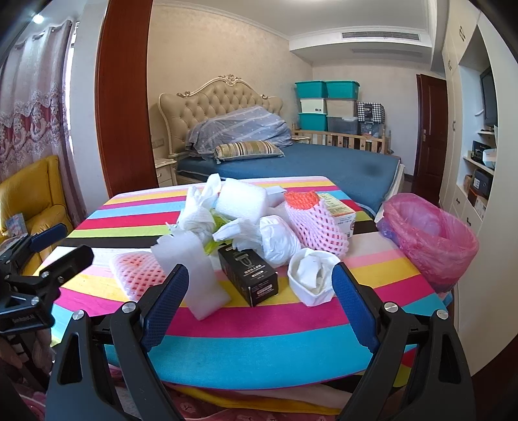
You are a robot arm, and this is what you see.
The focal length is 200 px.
Query: Which direction, right or left, would a robot push the black box seen at (254, 278) to get it to the yellow carton seen at (344, 215)?
Result: right
Query: Compared with the black box seen at (254, 278), is the pink bag seen at (421, 235) on the right or the left in the picture?
Result: right
Query: Given a 0.1 meters finger opening, is the black box seen at (254, 278) too wide? True or false?
Result: false
